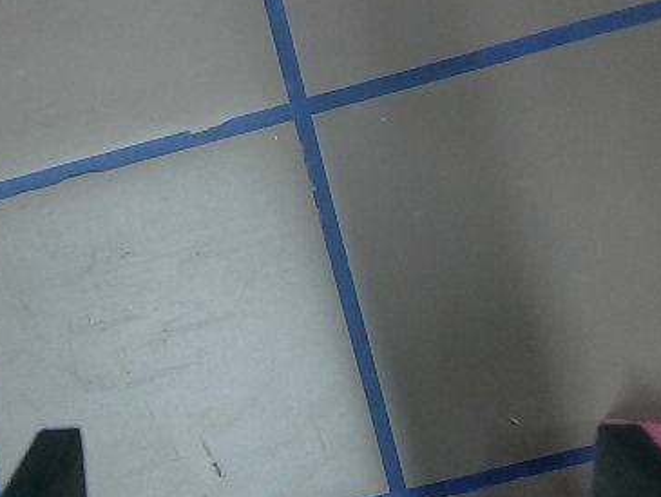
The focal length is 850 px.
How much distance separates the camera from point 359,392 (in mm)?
496

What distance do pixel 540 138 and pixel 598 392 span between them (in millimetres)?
150

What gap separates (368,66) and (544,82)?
9.6 centimetres

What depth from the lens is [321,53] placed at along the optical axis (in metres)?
0.466

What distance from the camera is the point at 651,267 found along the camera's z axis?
488 mm

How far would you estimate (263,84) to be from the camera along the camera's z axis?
0.467 m

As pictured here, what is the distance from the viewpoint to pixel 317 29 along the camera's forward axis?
0.463 meters

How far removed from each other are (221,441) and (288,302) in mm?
93

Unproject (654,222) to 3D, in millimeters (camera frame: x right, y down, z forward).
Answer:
(180, -15, 483)

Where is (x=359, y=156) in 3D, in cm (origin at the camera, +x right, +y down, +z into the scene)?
(1.6, -5.1, 47.5)

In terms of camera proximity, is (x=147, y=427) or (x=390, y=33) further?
(x=147, y=427)

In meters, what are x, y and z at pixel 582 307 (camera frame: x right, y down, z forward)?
(0.142, 0.033, 0.491)

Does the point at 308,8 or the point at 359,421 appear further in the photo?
the point at 359,421

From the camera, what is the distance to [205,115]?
0.469 meters

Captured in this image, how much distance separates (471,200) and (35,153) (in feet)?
0.812

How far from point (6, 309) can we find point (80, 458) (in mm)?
376

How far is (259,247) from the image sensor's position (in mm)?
482

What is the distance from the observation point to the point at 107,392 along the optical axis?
19.43 inches

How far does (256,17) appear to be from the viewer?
462mm

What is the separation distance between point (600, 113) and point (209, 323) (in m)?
0.248
